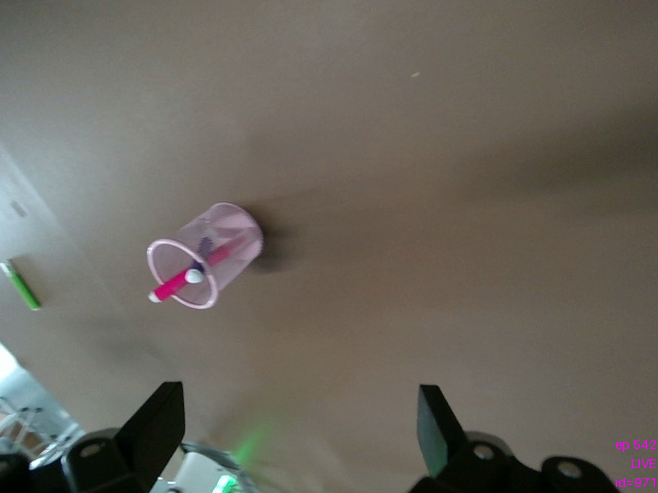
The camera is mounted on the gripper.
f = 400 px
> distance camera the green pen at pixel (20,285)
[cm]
85.8
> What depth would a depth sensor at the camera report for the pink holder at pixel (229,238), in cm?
45.0
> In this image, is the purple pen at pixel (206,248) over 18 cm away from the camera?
yes
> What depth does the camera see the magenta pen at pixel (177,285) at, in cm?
42.9
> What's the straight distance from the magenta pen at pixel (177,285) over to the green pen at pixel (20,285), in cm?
66.9
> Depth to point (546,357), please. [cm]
40.4
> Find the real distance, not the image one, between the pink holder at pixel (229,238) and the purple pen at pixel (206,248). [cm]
3.6
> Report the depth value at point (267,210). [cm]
45.5
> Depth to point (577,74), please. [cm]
27.1
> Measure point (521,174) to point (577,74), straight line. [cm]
7.9
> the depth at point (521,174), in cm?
32.0
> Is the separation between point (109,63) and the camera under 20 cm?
no
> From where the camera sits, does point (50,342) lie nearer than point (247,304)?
no
